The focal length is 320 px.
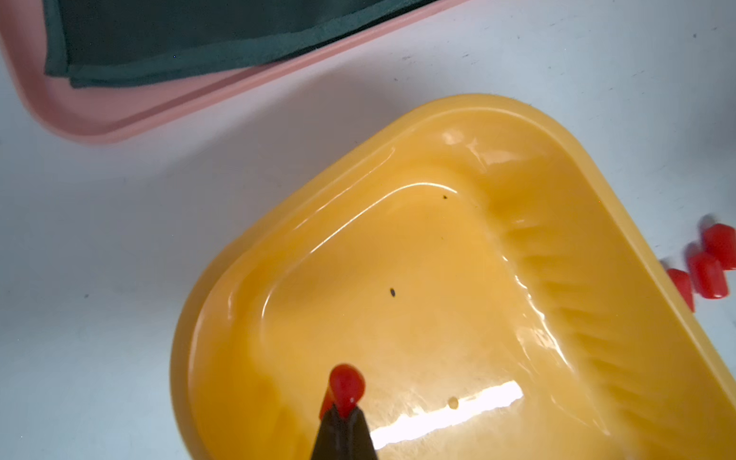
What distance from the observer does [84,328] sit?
0.491ft

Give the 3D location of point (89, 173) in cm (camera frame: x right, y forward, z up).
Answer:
(-14.1, 15.3, 2.7)

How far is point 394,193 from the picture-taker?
0.169m

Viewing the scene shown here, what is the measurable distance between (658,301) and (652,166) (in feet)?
0.350

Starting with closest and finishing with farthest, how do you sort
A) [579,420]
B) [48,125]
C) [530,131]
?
[530,131] < [48,125] < [579,420]

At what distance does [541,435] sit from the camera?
0.174m

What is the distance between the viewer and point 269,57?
0.517 ft

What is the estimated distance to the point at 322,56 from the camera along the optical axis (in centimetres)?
16.7

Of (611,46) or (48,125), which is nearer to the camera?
(48,125)

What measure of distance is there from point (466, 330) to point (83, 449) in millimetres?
203

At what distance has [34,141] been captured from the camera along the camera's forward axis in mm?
150

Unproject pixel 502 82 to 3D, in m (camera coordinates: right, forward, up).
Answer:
(0.072, 0.183, 0.075)

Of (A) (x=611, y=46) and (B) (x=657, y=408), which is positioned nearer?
(B) (x=657, y=408)

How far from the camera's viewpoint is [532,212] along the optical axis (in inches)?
5.92

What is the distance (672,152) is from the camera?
0.196m

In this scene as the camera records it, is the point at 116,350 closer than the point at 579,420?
Yes

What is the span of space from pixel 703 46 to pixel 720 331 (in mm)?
153

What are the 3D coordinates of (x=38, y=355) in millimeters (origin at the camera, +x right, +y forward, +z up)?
(-165, 146, -59)

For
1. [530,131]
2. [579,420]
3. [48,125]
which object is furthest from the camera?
[579,420]

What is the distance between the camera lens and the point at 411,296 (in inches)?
6.68

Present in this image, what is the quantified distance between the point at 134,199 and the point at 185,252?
36 mm

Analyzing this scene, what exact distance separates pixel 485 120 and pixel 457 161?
35 mm

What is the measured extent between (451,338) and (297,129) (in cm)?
13.1
